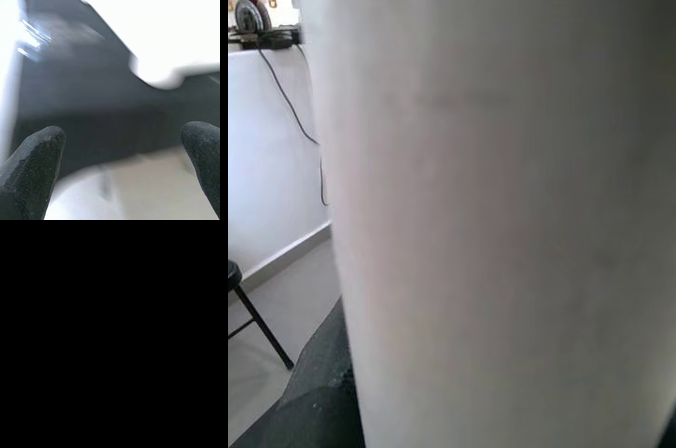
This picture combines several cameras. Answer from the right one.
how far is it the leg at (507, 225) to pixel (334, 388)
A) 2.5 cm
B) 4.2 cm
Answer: B)
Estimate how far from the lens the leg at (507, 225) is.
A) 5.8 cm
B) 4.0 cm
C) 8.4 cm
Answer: A)
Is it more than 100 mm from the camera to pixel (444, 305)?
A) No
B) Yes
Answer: A)
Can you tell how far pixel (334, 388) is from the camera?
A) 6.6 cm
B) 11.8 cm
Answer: A)
